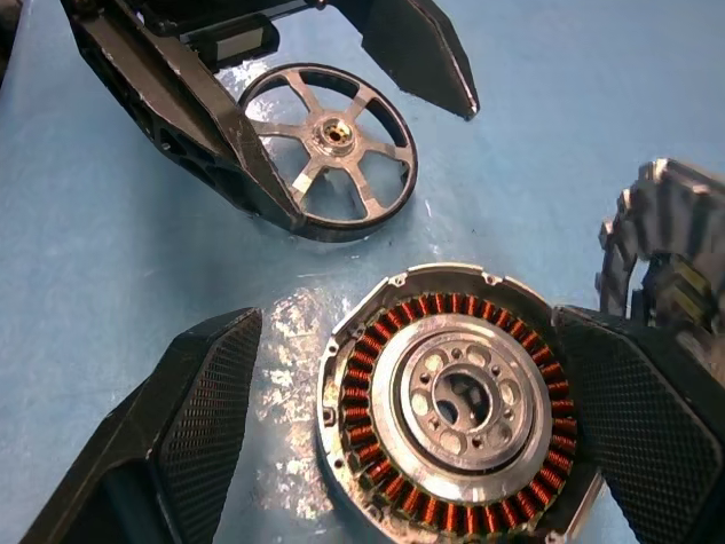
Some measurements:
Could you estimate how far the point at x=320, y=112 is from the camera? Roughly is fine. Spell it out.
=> twenty centimetres
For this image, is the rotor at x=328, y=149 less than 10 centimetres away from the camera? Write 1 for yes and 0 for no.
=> 0
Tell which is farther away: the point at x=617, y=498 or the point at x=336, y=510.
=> the point at x=336, y=510
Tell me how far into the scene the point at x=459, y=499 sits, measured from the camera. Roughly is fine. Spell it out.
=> thirteen centimetres
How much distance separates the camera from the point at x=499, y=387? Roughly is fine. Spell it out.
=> fifteen centimetres
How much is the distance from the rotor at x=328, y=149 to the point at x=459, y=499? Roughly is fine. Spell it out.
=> fourteen centimetres
